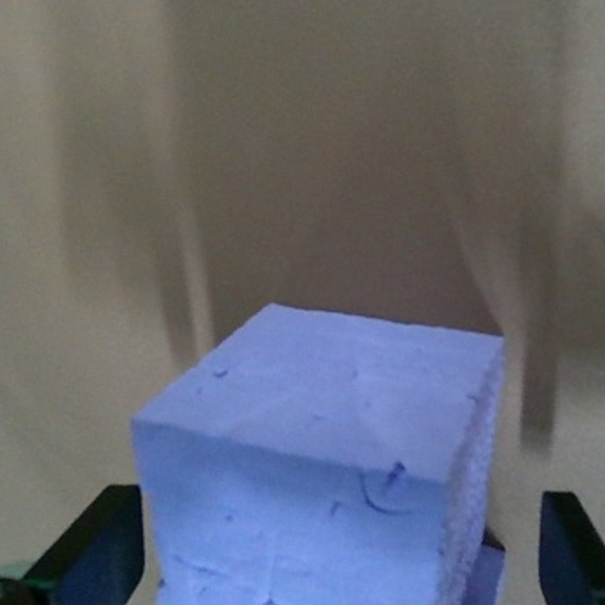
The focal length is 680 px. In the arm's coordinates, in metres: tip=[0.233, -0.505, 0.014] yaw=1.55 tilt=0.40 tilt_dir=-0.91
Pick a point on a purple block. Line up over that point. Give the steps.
Purple block: at (316, 508)
Spot straight below the gripper: (343, 526)
Error right in the image ≈ 0.010 m (measured in the arm's xy plane; from this camera angle, the point appears left of the landing spot)
Error up in the image ≈ 0.034 m
Image right, in the arm's axes = (cos(yaw), sin(yaw)) = (cos(1.55), sin(1.55)) = (0.021, 1.000)
Image up, in the arm's axes = (-sin(yaw), cos(yaw)) = (-1.000, 0.021)
Move = error right · image right + error up · image up = 0.010 · (0.021, 1.000) + 0.034 · (-1.000, 0.021) = (-0.034, 0.011) m
Target = tip + move = (0.233, -0.505) + (-0.034, 0.011) = (0.199, -0.494) m
Distance to move = √((-0.034)² + 0.011²) = 0.036 m
Lined up before moving (within 0.02 m)? 0.036 ≥ 0.02, so no
